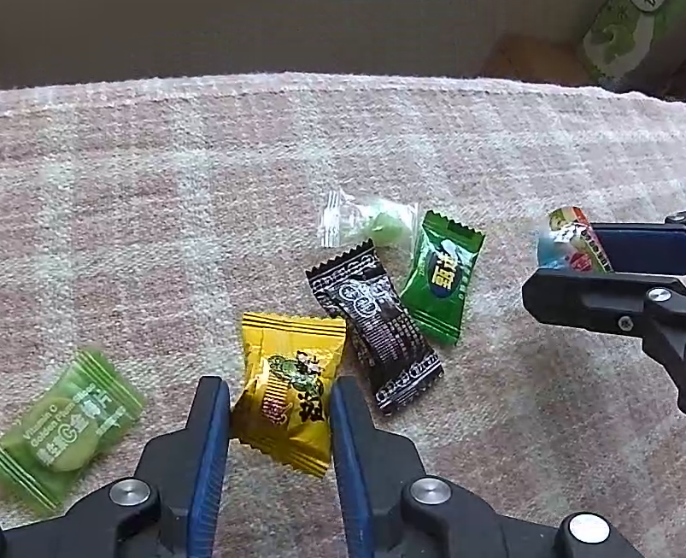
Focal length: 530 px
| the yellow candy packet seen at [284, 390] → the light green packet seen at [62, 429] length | 2.5in |
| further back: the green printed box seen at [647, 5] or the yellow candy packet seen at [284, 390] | the green printed box |
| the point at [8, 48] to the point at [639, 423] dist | 26.4in |
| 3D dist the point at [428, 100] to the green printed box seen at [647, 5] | 27.9in |
